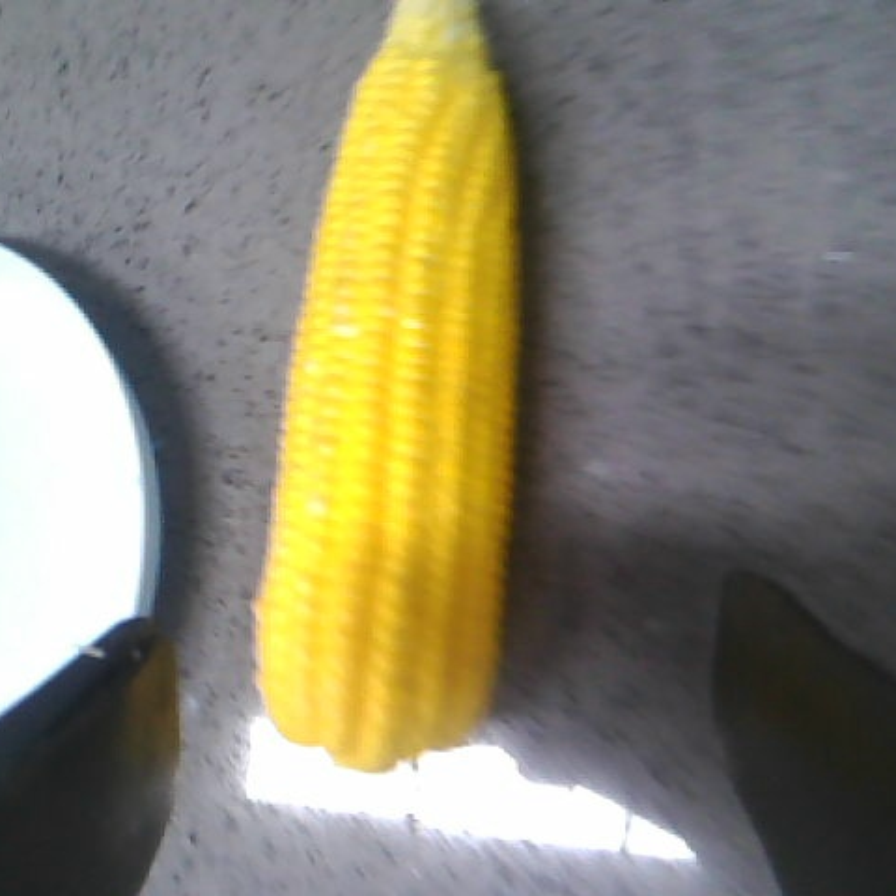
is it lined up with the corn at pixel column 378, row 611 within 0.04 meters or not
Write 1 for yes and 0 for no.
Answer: 1
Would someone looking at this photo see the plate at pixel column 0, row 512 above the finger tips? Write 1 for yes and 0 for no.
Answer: 1.
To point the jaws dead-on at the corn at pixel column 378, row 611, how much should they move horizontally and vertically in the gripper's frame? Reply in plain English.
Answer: The sideways and vertical offset from the gripper's axis to the corn at pixel column 378, row 611 is 1 inch left and 1 inch down.
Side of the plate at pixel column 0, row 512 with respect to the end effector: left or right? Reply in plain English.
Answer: To bring the tool in line with the plate at pixel column 0, row 512, nudge it left.
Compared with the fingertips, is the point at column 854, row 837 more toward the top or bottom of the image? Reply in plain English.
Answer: The point at column 854, row 837 is nearer the bottom of the image than the fingertips.
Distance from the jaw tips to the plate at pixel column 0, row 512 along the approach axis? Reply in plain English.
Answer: To be level with the plate at pixel column 0, row 512, the gripper must still advance 5 inches.
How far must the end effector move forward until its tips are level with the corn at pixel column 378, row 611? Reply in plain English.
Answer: Along the gripper's pointing direction, the corn at pixel column 378, row 611 lies ahead of the fingertips by 2 inches.
